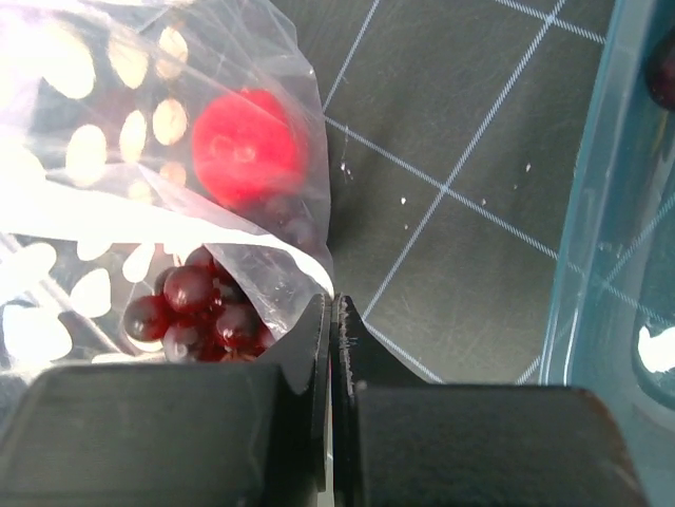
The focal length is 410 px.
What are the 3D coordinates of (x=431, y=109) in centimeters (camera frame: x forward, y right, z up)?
(25.9, 5.8, 9.0)

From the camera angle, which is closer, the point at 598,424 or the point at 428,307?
the point at 598,424

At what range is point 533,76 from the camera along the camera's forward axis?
0.761ft

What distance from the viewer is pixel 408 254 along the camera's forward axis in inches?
10.84

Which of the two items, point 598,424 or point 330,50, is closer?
point 598,424

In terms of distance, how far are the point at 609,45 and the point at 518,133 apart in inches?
3.28

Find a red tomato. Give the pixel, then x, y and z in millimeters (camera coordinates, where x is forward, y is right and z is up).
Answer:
(248,149), at (236, -52, 59)

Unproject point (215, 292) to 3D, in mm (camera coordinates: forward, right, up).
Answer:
(181, -54, -17)

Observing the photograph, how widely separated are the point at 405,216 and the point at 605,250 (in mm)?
116

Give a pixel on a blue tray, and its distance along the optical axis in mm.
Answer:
[591,232], 163 mm

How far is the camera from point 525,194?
24.0 cm

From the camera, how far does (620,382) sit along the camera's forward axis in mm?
228

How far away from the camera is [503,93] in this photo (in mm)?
240

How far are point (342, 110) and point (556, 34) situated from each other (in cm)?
13.4

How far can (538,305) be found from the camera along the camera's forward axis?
243 millimetres

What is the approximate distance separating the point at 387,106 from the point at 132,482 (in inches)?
10.67

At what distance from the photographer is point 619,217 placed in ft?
0.724

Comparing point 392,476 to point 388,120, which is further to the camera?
point 388,120

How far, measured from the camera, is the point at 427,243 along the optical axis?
26.9cm
